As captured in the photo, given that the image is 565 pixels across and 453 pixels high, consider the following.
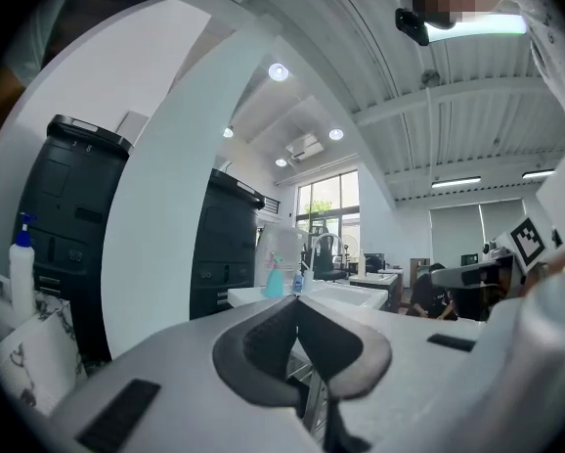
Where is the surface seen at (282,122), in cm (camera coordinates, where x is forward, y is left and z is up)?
(458.7, 6.1, 365.5)

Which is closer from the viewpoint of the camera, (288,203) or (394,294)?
(394,294)

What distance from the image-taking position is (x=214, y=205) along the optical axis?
671 mm

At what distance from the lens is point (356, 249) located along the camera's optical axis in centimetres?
467.3

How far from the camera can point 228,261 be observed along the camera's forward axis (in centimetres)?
72.2

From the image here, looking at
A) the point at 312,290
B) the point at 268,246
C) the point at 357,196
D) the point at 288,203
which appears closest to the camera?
the point at 312,290

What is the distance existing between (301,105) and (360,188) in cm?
340.1

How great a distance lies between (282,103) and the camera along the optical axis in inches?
151.03

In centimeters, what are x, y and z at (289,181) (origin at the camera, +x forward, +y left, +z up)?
(681.0, -33.4, 213.4)

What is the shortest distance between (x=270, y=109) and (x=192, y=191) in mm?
5343

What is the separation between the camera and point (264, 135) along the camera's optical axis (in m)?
5.271

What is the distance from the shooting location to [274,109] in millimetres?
4101

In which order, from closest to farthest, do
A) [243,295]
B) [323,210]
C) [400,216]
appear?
[243,295] < [400,216] < [323,210]

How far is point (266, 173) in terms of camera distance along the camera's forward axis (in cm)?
688.3

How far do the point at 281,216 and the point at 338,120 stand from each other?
5759 millimetres

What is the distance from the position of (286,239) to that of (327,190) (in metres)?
5.324

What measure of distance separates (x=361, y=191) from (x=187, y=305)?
559.0 cm

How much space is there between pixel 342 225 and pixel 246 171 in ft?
15.125

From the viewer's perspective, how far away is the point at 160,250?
280 mm

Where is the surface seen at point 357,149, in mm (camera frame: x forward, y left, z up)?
(1987, -1155, 1217)

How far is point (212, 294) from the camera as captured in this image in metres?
0.631

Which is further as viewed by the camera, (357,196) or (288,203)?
(288,203)

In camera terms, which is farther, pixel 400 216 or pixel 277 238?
pixel 400 216
